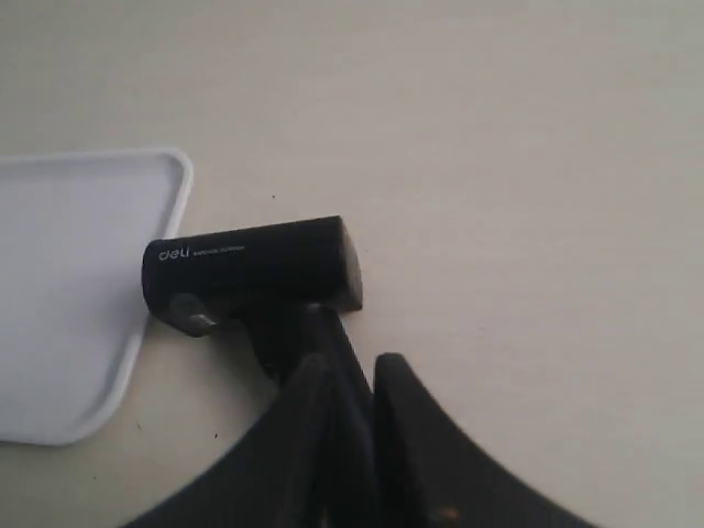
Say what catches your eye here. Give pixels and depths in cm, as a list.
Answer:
- scanner (253, 270): 24.4 cm

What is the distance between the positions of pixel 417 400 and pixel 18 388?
11.51 inches

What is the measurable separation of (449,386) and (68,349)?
214 mm

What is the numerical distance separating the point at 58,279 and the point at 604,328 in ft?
1.02

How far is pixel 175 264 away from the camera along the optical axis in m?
0.25

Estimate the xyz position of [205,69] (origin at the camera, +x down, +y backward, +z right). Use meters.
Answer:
(-0.133, -0.420, -0.112)

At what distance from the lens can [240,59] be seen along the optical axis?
16.44 inches

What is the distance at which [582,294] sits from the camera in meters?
0.27

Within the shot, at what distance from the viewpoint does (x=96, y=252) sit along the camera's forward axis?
1.129 feet

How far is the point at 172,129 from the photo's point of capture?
15.47 inches

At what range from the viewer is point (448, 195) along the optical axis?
312mm

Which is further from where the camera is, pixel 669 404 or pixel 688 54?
pixel 688 54

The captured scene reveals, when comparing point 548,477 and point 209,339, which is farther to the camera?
point 209,339

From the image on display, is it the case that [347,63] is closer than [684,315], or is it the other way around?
[684,315]

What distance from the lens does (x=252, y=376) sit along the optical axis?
0.917 ft

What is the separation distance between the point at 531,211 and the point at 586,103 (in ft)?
0.27

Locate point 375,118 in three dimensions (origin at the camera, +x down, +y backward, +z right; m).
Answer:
(-0.082, -0.356, 0.016)

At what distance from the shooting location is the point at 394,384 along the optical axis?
10.0cm
